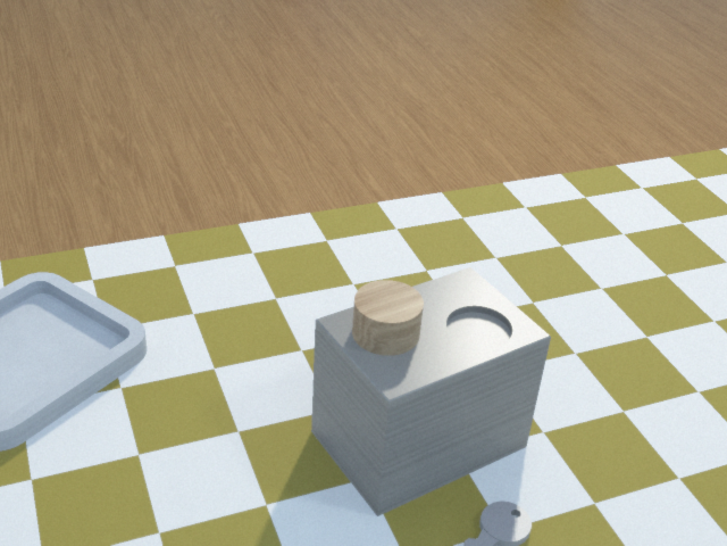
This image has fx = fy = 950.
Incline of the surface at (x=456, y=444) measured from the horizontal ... 90°
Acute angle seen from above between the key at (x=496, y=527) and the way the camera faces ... 37°
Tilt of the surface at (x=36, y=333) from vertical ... 90°
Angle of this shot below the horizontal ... 36°
